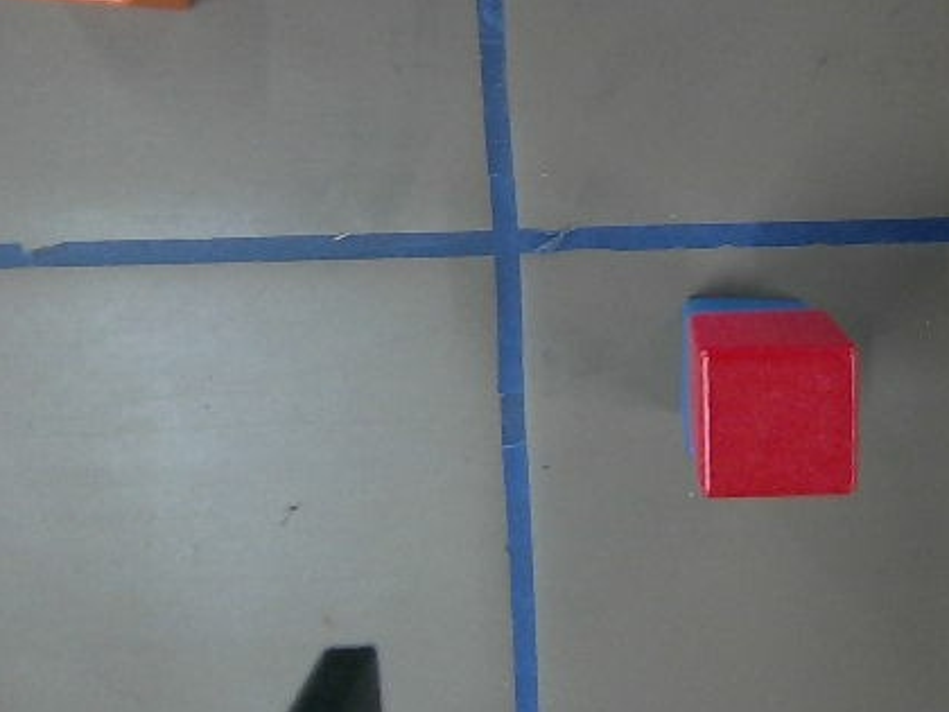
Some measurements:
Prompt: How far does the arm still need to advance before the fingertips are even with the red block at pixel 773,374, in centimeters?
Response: about 16.9 cm

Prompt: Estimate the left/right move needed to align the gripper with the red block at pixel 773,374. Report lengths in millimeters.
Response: 37 mm right

